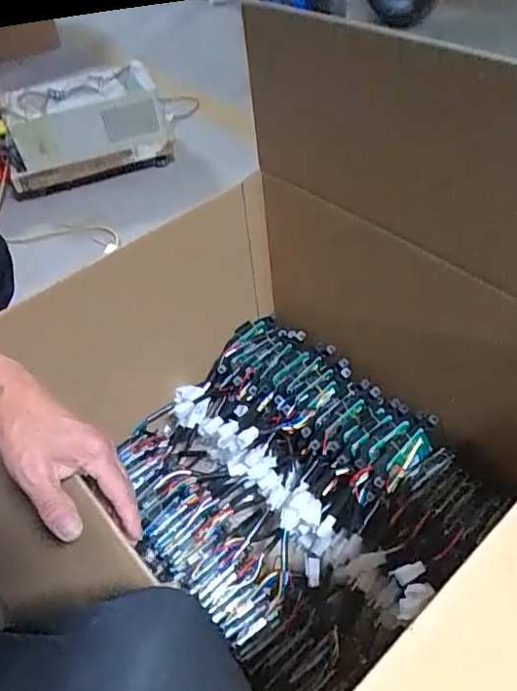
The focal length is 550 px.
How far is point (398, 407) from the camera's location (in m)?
0.768

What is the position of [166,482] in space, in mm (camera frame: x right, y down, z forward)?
(-134, 201, 814)

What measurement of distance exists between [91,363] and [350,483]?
0.687 meters

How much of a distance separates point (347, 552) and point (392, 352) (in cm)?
31.3

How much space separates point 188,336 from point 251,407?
27.3 centimetres

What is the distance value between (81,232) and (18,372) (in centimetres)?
114.2

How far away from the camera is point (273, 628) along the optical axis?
2.186 ft

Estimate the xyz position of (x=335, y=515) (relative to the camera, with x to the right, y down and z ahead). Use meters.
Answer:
(0.104, 0.229, 0.751)

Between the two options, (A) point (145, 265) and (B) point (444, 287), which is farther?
(A) point (145, 265)

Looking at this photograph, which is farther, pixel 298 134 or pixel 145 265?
pixel 145 265

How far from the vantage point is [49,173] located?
5.463 ft

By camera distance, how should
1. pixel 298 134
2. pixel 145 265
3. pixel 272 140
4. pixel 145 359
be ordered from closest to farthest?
1. pixel 298 134
2. pixel 272 140
3. pixel 145 265
4. pixel 145 359

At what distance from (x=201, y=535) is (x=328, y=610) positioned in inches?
7.90

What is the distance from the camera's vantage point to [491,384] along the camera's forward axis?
2.758 feet

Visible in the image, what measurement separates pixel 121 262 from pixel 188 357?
0.224m

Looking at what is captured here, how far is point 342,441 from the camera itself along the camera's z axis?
2.530 ft

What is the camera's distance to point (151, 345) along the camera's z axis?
113.3 cm

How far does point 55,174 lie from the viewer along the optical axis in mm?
1683

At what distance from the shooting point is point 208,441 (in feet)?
2.940

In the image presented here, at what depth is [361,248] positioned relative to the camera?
0.716 m

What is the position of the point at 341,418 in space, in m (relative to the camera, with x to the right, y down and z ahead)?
(0.117, 0.103, 0.781)

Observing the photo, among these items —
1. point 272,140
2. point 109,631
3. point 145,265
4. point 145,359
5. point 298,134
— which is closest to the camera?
point 109,631

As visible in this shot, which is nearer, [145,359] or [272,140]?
[272,140]
